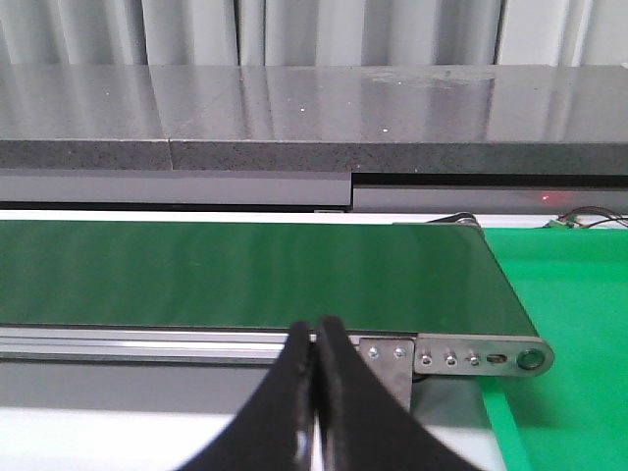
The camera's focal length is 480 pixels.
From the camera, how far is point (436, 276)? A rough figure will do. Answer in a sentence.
Point (436, 276) appears at a camera distance of 354mm.
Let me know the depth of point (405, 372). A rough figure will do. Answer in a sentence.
Point (405, 372) has a depth from the camera of 304mm.
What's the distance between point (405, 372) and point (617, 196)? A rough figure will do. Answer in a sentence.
Taking depth into account, point (405, 372) and point (617, 196) are 439mm apart.
